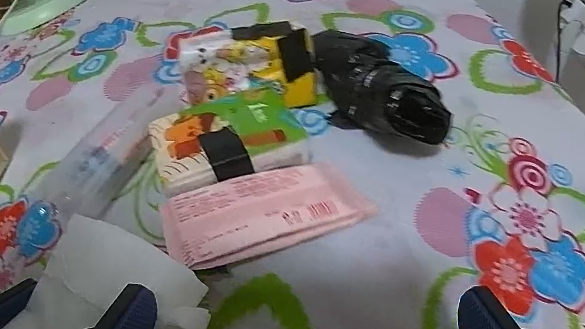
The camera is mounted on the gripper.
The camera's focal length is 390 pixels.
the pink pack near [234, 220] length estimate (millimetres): 88
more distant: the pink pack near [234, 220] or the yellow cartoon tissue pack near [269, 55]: yellow cartoon tissue pack
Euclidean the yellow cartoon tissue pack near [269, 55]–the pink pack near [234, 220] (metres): 0.10
